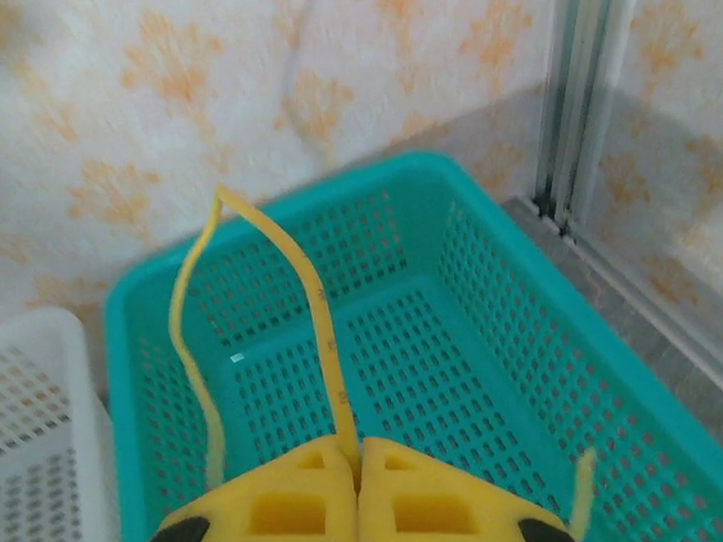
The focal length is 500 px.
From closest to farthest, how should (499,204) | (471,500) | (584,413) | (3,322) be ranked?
1. (471,500)
2. (584,413)
3. (3,322)
4. (499,204)

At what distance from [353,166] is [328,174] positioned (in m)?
0.02

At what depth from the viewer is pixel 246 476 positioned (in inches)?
2.95

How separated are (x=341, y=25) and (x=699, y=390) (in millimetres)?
336

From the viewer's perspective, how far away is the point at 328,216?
1.234 ft

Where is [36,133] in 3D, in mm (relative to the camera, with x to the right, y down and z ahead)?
(-181, -77, 278)

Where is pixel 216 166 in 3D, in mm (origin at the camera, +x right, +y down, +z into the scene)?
(-97, -70, 339)

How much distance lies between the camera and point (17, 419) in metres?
0.37

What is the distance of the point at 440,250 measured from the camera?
1.304 feet

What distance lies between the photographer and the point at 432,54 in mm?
351

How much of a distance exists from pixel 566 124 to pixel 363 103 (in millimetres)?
180

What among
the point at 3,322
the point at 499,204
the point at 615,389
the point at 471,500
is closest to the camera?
the point at 471,500

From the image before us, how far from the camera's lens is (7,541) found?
0.35 meters

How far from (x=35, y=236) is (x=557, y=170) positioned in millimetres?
414

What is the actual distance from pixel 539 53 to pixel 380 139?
143 millimetres

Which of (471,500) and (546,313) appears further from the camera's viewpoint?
(546,313)

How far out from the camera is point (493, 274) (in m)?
0.33

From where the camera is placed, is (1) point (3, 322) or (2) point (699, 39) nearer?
(2) point (699, 39)

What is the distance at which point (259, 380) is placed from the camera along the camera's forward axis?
0.40m

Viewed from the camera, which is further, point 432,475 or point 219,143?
point 219,143

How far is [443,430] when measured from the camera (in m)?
0.34

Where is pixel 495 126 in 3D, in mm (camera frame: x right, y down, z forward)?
(113, -121, 422)

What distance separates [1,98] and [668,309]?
0.48 meters
